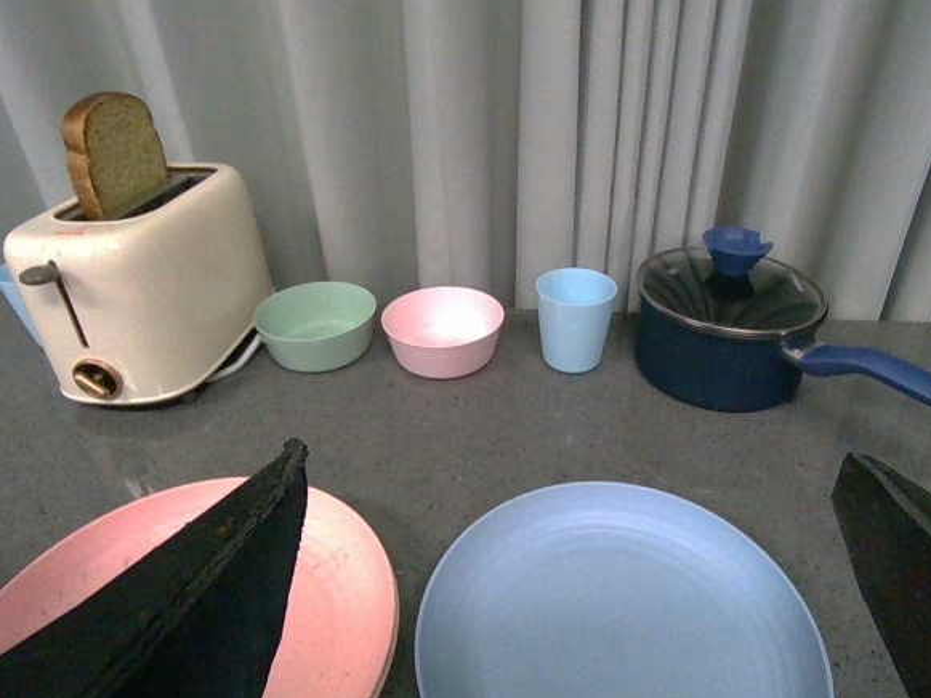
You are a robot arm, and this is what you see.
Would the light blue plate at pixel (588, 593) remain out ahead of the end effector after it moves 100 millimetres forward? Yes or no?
yes
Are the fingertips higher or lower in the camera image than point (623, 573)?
higher
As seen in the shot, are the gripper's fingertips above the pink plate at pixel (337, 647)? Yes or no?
yes
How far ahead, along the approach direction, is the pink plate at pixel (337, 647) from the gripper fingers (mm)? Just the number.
145
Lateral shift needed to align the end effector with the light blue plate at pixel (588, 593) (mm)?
39 to the right
